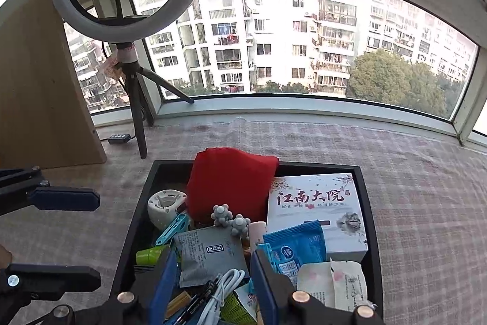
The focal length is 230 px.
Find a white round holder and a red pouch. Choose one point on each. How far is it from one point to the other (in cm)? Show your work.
White round holder: at (165, 208), depth ≈ 28.0 cm
Red pouch: at (227, 183), depth ≈ 27.6 cm
Difference in the image plane ≈ 8.4 cm
Depth difference = 28.0 - 27.6 = 0.4 cm
Straight-line distance = √(difference in the image plane² + depth difference²) = √(8.4² + 0.4²) = 8.4 cm
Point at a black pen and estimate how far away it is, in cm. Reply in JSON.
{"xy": [190, 311], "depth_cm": 19.7}
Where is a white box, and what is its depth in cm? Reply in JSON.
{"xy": [318, 208], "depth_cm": 25.0}
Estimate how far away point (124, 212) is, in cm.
36.0
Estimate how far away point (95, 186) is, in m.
0.408
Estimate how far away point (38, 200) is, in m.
0.131
